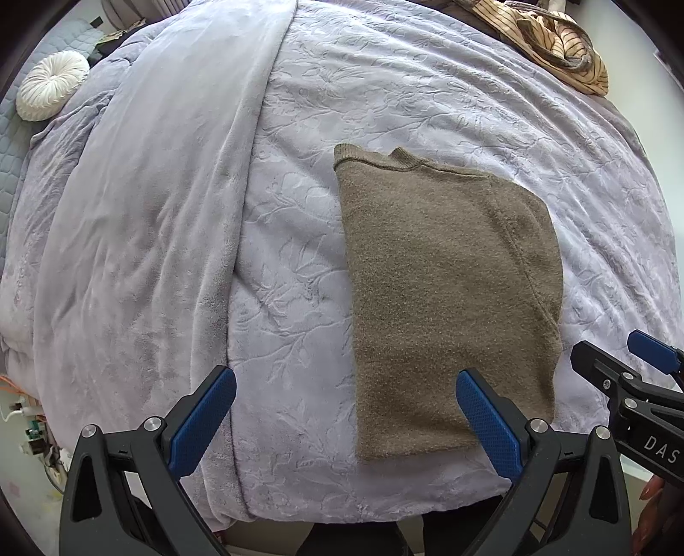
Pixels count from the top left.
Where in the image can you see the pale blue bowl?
This image doesn't seem to have a pale blue bowl in it.
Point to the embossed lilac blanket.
406,107
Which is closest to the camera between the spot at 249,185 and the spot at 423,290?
Comparing the spot at 249,185 and the spot at 423,290, the smaller distance from the camera belongs to the spot at 423,290.
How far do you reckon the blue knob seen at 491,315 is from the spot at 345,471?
I don't see a blue knob.
